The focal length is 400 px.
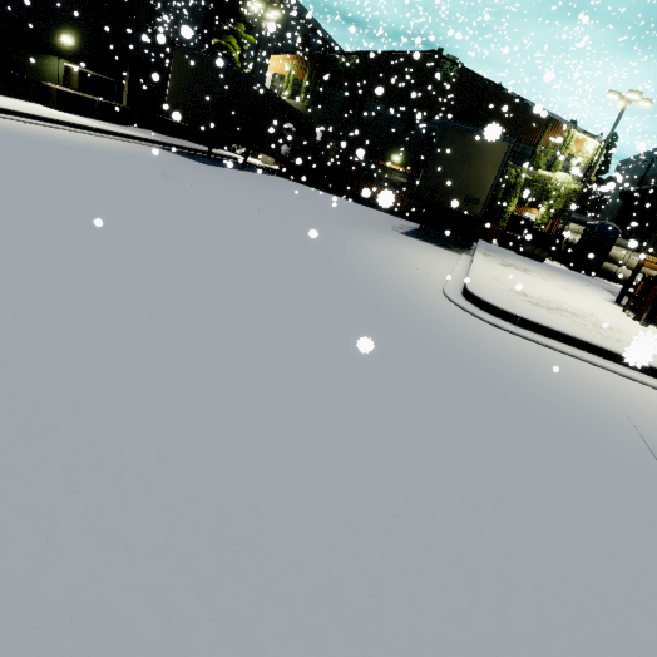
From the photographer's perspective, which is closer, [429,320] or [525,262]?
[429,320]

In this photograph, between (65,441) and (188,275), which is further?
(188,275)

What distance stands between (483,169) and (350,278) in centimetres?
998

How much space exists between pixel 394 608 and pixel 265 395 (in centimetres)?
168

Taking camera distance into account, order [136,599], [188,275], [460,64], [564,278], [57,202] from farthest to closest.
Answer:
[460,64]
[564,278]
[57,202]
[188,275]
[136,599]

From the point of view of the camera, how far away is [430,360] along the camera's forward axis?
4.75m

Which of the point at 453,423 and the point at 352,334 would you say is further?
the point at 352,334

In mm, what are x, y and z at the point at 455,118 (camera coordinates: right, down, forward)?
(8737, -14368, 27364)

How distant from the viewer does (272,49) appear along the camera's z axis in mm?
45664

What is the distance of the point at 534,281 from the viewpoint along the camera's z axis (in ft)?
40.1

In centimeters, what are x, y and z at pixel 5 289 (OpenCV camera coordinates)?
(-276, -34, 347)

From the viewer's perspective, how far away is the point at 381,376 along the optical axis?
13.1ft

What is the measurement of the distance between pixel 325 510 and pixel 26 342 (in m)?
2.40

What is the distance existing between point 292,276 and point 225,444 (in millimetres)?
4019

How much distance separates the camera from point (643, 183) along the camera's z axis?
36.2 meters

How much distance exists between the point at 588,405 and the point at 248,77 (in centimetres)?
1950

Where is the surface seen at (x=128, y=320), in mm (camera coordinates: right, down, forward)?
(-1775, -72, 3587)

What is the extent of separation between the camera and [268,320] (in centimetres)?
446

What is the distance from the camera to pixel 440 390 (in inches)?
161

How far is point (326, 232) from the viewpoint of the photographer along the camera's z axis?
10915 millimetres

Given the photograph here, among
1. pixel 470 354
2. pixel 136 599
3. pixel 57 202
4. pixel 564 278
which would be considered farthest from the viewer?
pixel 564 278

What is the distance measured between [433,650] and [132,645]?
48.3 inches

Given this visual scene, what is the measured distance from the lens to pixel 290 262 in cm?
694
